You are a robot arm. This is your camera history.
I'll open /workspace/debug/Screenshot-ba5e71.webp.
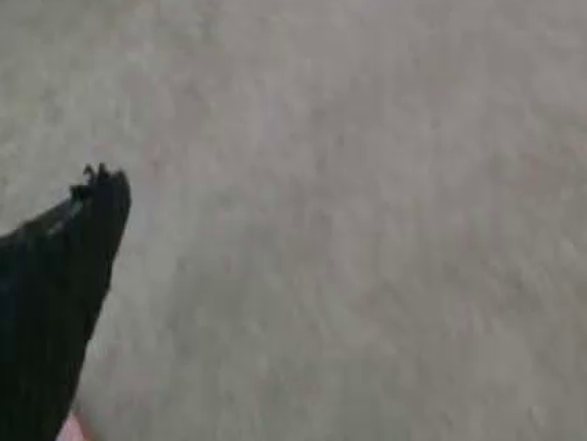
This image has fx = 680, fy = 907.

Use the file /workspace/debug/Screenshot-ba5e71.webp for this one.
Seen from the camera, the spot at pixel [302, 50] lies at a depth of 33.9 cm.
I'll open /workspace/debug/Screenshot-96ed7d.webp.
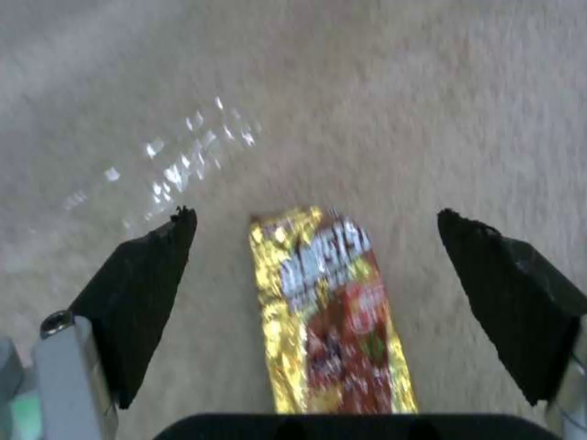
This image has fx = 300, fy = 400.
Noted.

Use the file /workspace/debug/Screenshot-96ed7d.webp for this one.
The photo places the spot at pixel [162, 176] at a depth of 19.6 cm.
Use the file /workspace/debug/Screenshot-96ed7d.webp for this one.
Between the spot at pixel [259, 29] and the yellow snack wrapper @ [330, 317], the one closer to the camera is the yellow snack wrapper @ [330, 317].
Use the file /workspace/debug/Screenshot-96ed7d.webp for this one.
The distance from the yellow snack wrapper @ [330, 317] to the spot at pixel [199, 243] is 8.5 cm.
